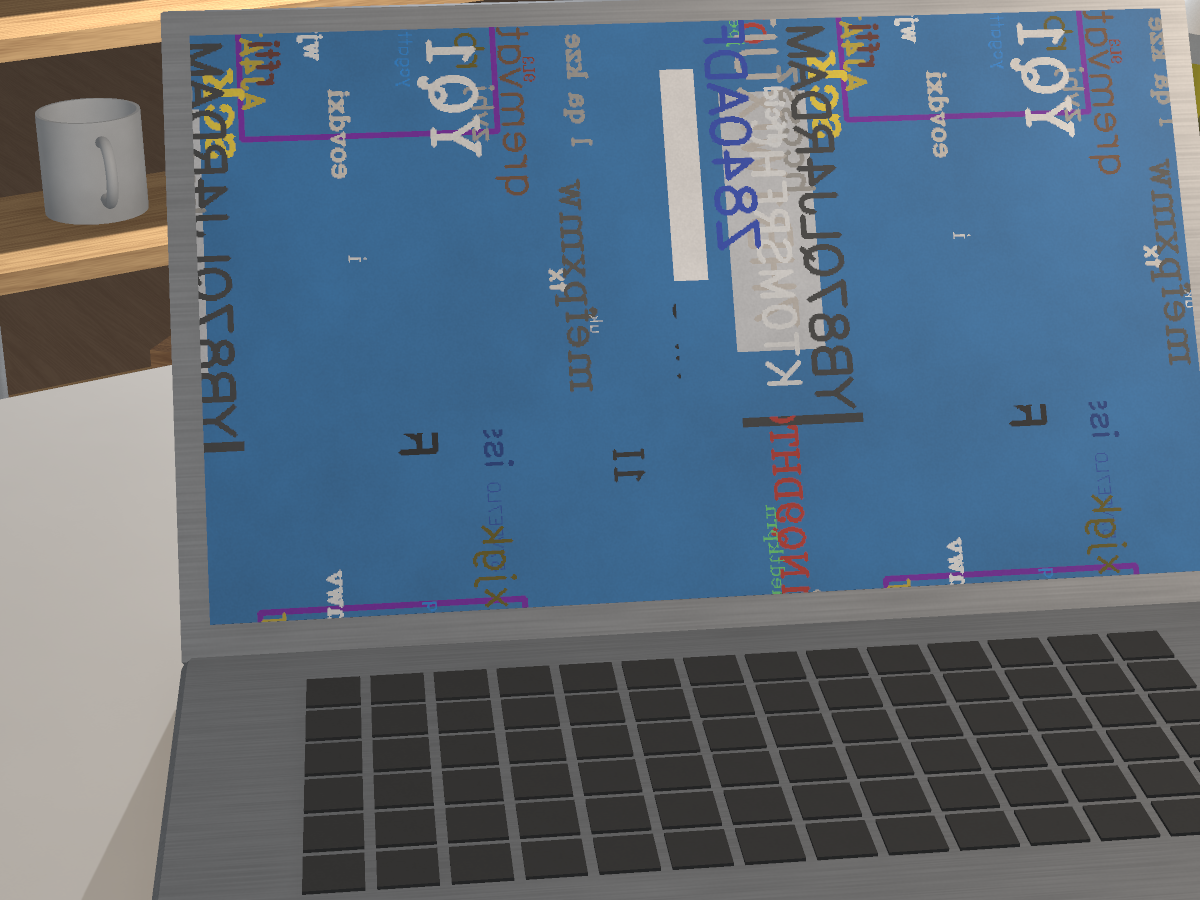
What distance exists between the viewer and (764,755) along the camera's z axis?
62.2 cm

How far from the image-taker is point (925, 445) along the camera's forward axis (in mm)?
710

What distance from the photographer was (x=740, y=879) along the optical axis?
568mm

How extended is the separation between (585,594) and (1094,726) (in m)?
0.160

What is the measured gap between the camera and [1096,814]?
0.594m

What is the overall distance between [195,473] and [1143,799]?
300mm

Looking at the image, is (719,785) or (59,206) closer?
(719,785)

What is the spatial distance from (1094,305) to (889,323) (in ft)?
0.225

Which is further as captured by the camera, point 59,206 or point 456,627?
point 59,206

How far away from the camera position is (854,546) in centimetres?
70.2

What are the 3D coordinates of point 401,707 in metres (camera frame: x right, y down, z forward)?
(-0.058, 0.075, 0.648)

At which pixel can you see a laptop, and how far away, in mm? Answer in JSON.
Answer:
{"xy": [685, 451], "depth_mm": 702}

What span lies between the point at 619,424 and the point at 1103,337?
162 mm

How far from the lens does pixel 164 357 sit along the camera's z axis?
2.023m

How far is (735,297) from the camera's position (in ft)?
2.337

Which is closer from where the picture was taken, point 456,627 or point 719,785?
point 719,785

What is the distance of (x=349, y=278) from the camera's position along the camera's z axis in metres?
0.702

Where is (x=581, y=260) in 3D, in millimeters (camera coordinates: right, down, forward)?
(-6, -61, 710)
